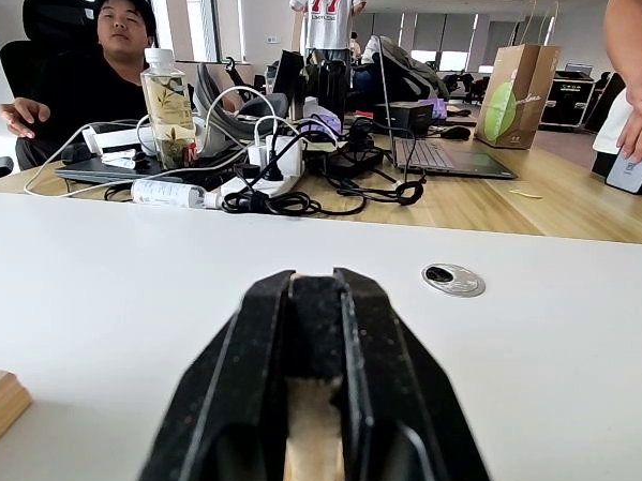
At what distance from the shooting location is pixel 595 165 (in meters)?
0.792

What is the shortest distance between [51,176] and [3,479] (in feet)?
2.011

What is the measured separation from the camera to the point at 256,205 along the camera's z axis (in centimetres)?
46.8

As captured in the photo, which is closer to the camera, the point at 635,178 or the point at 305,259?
the point at 305,259

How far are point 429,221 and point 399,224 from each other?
0.052 metres

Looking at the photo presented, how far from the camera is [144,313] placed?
26.6 cm

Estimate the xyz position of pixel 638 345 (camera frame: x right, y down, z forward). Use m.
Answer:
(0.255, 0.085, 0.260)

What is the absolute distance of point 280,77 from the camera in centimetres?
94.0

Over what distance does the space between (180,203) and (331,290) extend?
0.448m

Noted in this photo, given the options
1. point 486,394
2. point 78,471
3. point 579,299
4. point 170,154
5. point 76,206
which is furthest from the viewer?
point 170,154

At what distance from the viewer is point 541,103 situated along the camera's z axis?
3.211 feet

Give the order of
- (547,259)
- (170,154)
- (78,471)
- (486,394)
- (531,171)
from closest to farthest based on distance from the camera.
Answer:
(78,471), (486,394), (547,259), (170,154), (531,171)

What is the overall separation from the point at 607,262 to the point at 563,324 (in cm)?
16.7

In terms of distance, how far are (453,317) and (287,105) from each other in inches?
20.89

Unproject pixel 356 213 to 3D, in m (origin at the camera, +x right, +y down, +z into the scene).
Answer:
(0.055, -0.041, 0.511)

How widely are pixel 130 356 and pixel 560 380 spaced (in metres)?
0.302

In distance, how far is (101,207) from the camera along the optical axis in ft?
1.518

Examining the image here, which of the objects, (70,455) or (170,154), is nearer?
(70,455)

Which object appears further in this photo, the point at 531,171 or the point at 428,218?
the point at 531,171

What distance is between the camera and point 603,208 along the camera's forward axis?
578mm

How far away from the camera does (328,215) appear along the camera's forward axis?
497mm

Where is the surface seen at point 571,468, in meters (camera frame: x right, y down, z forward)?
(0.136, 0.124, 0.171)

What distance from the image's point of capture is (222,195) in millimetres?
498
